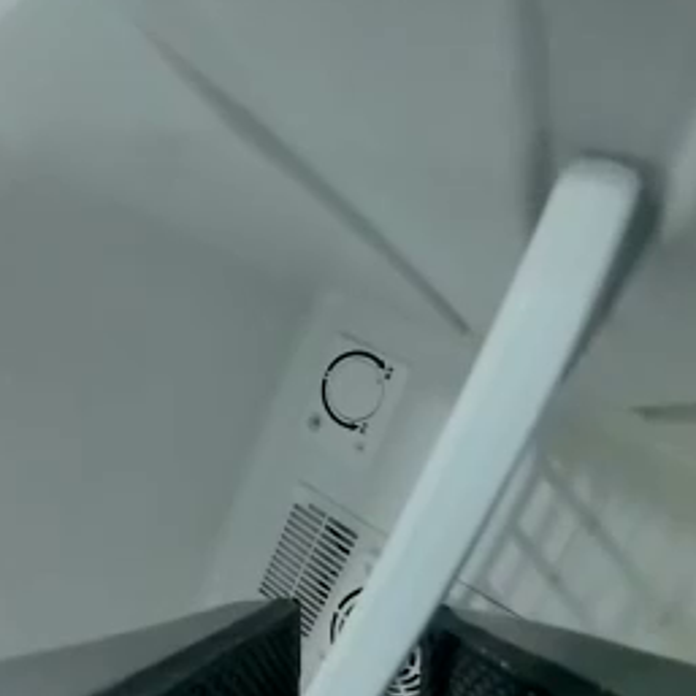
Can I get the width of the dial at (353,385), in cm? Around 3.9 cm, I'd say.
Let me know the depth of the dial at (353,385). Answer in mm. The depth is 230 mm.
